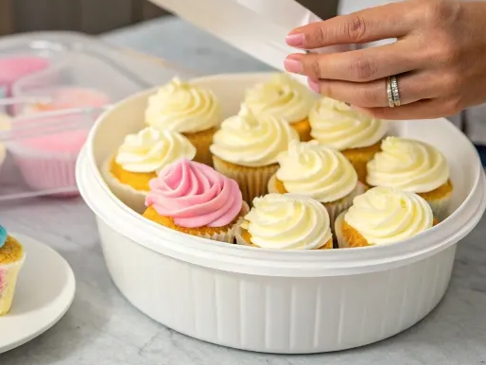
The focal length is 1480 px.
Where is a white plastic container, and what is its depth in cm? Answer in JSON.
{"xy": [278, 278], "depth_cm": 96.3}
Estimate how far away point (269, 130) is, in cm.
111.4
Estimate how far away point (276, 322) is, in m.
0.979
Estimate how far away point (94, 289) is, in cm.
106.4
